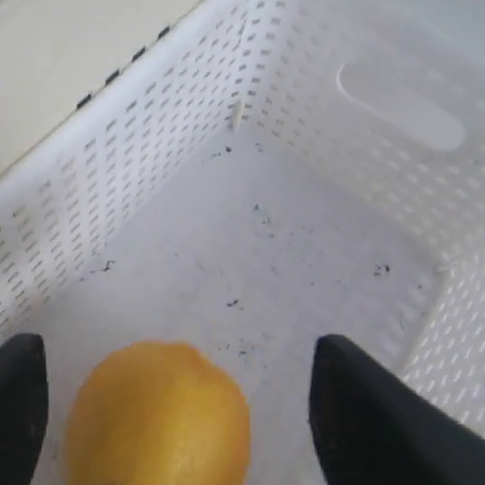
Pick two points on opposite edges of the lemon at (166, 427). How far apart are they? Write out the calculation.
Physical size ≈ 5.6 cm
Edge pixels: (66, 427), (249, 427)
Size in pixels = 249 − 66 = 183 px
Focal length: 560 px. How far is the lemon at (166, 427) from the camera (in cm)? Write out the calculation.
Distance = focal length × physical size / size in pixels = 560 × 5.6 / 183 = 17.1 cm
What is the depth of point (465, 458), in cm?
7.3
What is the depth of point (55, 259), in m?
0.201
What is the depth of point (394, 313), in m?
0.241
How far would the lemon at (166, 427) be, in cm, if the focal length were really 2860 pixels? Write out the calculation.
Distance = focal length × physical size / size in pixels = 2860 × 5.6 / 183 = 87.5 cm
